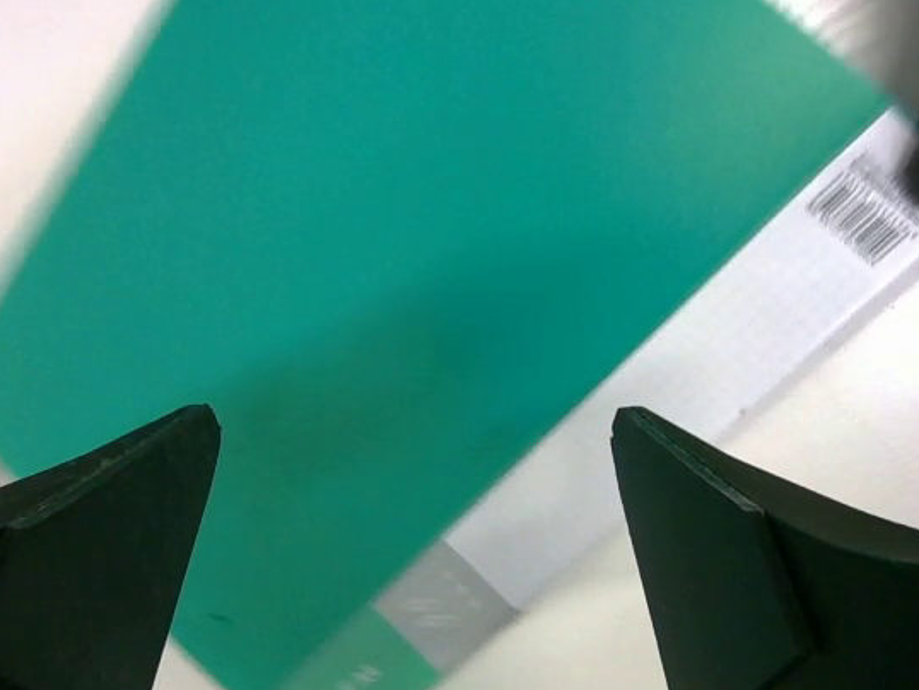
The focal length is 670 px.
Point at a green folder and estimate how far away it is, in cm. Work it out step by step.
Pixel: (402, 181)
Opposite edges: (174, 7), (570, 408)
Apparent size = sqrt((570 - 174)**2 + (408 - 7)**2) = 564 px
True size ~ 19.6 cm
Depth = focal length * true size / apparent size = 670 * 19.6 / 564 = 23.3 cm
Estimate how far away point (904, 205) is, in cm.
18.7
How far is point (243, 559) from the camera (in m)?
0.269
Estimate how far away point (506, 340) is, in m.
0.222
